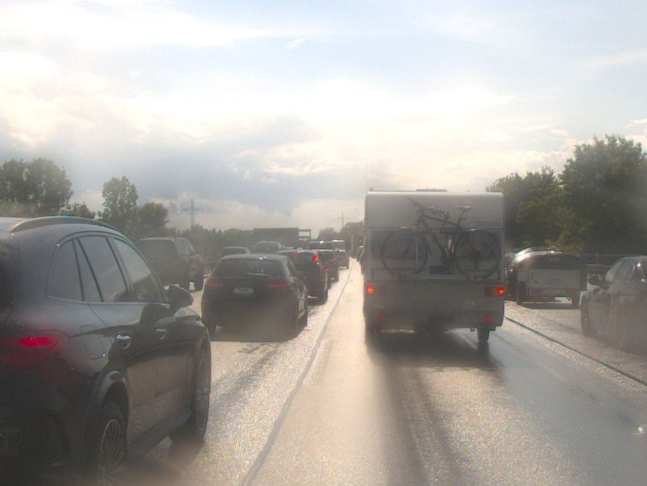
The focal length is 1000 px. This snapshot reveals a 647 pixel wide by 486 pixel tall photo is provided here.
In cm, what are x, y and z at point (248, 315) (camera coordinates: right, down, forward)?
(-130, 119, 1729)

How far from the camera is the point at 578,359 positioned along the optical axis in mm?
14304

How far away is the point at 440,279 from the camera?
14.7m

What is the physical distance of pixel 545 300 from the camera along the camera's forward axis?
101 feet

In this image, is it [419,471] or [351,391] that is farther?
[419,471]

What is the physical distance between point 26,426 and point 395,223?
1147cm

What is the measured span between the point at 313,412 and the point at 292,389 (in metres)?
1.67

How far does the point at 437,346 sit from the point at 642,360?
10.7 ft

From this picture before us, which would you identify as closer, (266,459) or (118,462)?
(118,462)

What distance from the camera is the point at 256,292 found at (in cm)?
1745

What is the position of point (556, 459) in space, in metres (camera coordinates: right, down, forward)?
(1.71, 1.51, 7.33)

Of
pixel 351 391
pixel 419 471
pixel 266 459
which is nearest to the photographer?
pixel 266 459

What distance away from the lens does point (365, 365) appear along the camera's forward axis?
43.6 feet

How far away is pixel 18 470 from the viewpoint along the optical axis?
4065 millimetres

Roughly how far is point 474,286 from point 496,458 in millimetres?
7740

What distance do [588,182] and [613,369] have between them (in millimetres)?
57645

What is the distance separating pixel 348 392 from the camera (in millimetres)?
10772

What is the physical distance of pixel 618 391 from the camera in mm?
10639

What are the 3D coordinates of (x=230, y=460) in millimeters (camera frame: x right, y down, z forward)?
(-680, 1506, 7288)

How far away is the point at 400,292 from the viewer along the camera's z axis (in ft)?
49.6

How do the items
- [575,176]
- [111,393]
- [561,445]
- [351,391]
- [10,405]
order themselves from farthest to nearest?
[575,176] → [351,391] → [561,445] → [111,393] → [10,405]

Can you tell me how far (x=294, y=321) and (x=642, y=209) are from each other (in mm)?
53328
